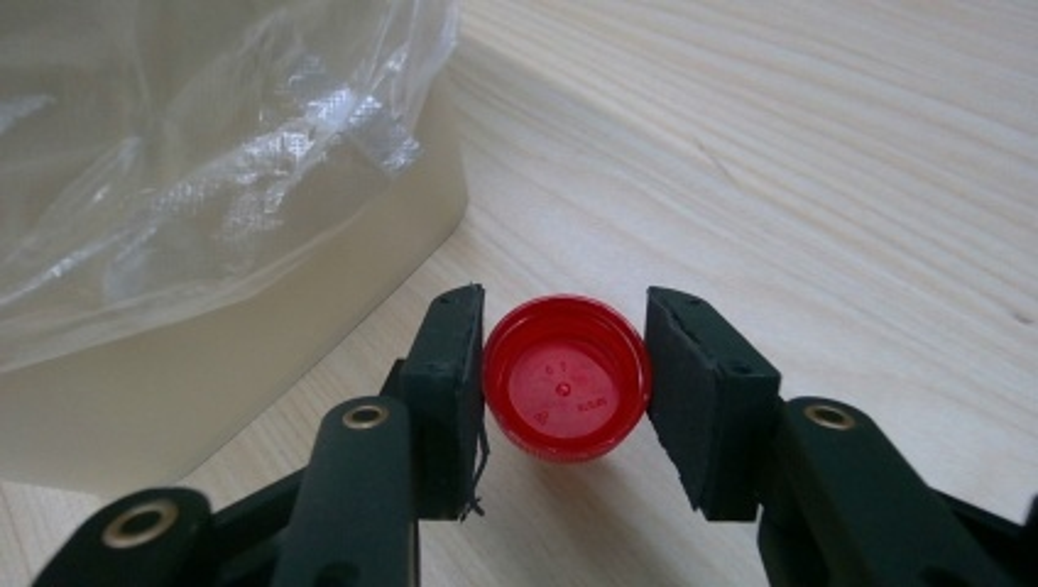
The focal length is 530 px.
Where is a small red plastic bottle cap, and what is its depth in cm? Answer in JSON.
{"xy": [566, 385], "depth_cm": 9.3}
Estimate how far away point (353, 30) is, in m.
0.10
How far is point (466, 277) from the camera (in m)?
0.16
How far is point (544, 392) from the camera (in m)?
0.09
